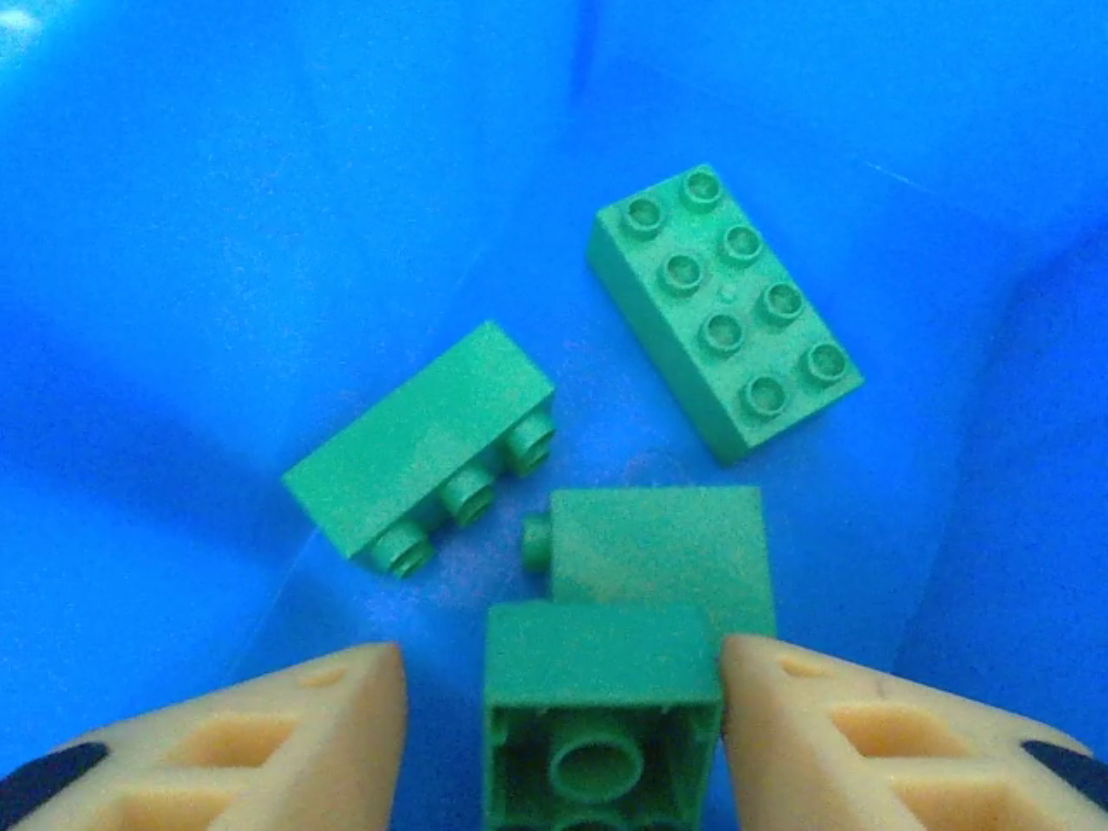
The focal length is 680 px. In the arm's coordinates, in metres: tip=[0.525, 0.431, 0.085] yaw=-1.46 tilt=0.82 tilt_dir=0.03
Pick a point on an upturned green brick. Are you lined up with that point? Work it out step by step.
Upturned green brick: at (605, 736)
Spot straight below the gripper: (564, 672)
Error right in the image ≈ 0.004 m
Error up in the image ≈ -0.009 m
Image right, in the arm's axes = (cos(yaw), sin(yaw)) = (cos(-1.46), sin(-1.46)) = (0.111, -0.994)
Image up, in the arm's axes = (-sin(yaw), cos(yaw)) = (0.994, 0.111)
Move = error right · image right + error up · image up = 0.004 · (0.111, -0.994) + (-0.009) · (0.994, 0.111) = (-0.009, -0.005) m
Goal = tip + move = (0.525, 0.431) + (-0.009, -0.005) = (0.516, 0.426) m
Distance to move = √((-0.009)² + (-0.005)²) = 0.010 m
Lined up (within 0.02 m)? 0.010 < 0.02, so yes
